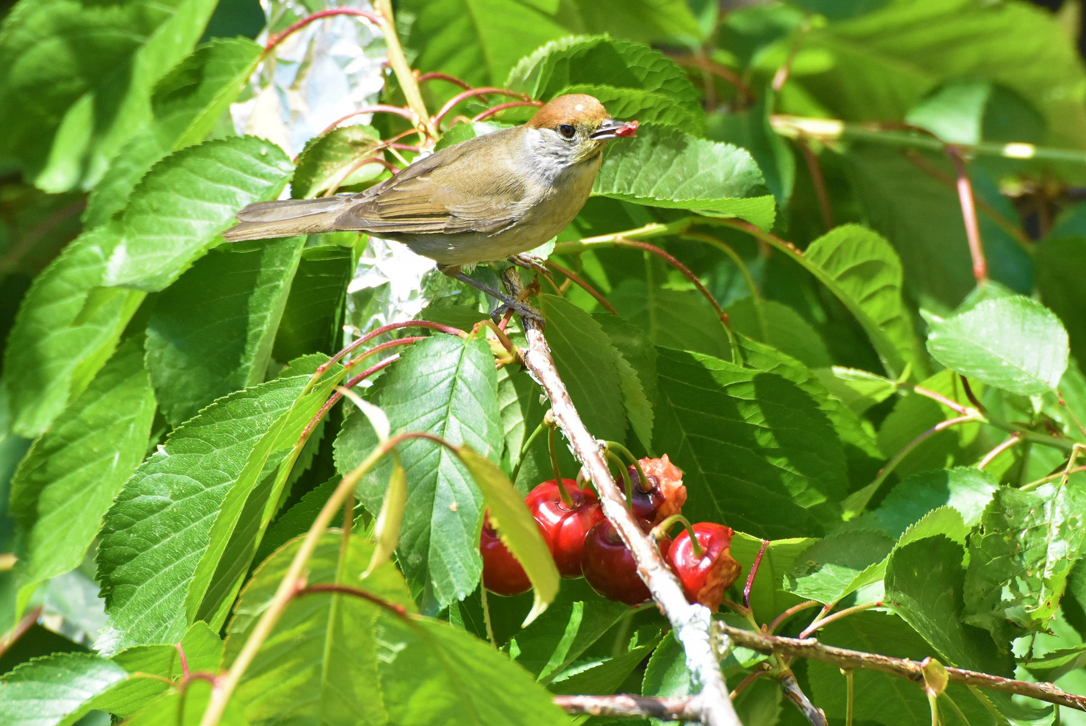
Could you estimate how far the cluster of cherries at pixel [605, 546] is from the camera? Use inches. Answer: Its depth is about 13.1 inches.
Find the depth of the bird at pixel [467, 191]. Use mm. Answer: Looks like 470 millimeters.
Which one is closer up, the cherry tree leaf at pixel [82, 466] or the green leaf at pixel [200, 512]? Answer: The green leaf.
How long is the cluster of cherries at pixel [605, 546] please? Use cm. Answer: I'd guess 6.9 centimeters.
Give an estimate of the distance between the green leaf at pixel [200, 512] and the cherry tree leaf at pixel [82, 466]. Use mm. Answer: Looks like 83 millimeters.
